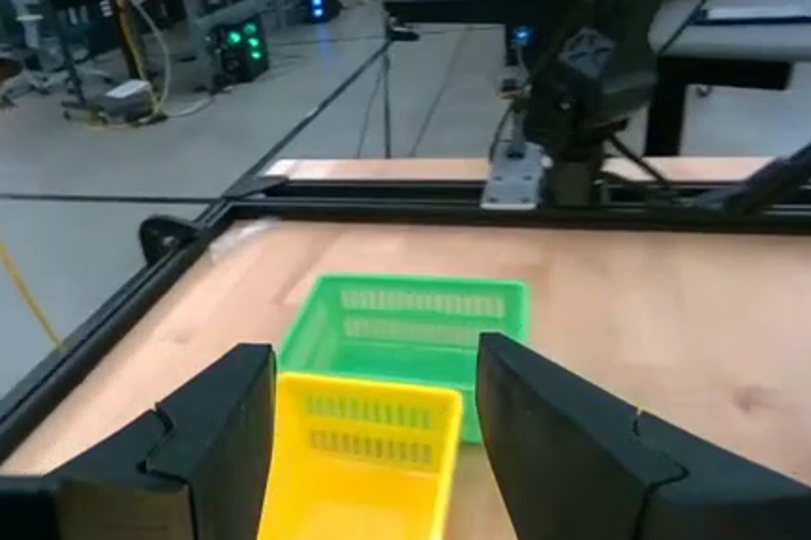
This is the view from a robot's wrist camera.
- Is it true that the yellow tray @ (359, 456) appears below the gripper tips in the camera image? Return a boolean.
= True
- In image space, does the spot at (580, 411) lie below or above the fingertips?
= Below
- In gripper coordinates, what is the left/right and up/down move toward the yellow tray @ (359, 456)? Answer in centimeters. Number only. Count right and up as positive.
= 1.5, -18.9
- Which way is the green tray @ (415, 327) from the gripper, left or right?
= right
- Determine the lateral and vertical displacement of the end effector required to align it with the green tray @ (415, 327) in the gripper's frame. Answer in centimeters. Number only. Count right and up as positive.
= 6.2, -15.4
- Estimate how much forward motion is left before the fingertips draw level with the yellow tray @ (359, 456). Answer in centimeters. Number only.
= 20.6
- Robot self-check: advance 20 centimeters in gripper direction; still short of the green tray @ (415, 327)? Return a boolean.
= True
